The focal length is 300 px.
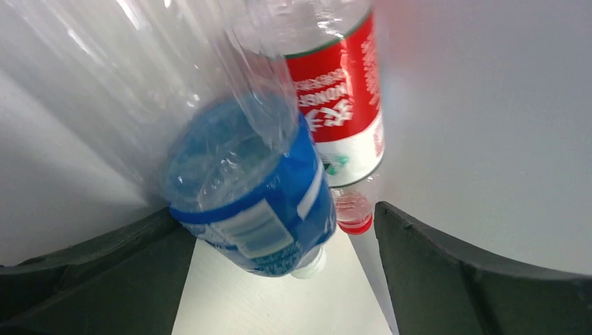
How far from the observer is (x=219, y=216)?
0.100 meters

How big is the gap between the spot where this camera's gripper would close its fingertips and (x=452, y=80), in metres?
0.105

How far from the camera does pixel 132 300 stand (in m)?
0.091

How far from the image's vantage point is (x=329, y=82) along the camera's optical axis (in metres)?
0.123

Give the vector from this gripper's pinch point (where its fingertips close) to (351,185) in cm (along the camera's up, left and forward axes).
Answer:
(0.9, -3.7, 1.8)

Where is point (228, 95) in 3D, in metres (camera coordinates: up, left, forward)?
(0.037, 0.032, 0.149)

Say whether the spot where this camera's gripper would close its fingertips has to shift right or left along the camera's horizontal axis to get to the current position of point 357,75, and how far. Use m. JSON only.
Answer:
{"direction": "right", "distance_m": 0.031}

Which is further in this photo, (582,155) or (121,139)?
(582,155)

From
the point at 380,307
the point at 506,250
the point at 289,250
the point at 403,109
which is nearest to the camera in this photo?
the point at 289,250

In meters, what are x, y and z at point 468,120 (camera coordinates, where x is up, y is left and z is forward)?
(0.028, -0.095, 0.164)

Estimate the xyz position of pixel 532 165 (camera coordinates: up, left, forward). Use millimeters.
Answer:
(3, -132, 165)

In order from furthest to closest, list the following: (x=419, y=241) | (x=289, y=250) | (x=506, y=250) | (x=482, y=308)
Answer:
(x=506, y=250)
(x=289, y=250)
(x=419, y=241)
(x=482, y=308)

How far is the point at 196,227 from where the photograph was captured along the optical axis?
107 mm

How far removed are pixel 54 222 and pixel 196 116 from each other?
6.7 cm

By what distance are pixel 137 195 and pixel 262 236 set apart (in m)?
0.058

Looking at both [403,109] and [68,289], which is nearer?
[68,289]

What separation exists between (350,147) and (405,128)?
6.6 cm

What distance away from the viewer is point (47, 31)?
0.297ft

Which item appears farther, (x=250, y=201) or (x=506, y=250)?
(x=506, y=250)

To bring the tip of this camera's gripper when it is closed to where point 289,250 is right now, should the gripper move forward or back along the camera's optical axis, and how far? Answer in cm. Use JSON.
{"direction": "back", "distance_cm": 3.7}

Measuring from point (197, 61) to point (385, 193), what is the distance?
0.628ft

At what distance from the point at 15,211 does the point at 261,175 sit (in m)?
0.077

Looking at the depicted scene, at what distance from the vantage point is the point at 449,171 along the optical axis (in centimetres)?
20.2

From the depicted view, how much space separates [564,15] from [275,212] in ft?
0.414

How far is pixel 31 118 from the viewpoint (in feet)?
0.300

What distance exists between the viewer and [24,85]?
0.089 meters

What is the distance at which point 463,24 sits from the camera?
128 mm
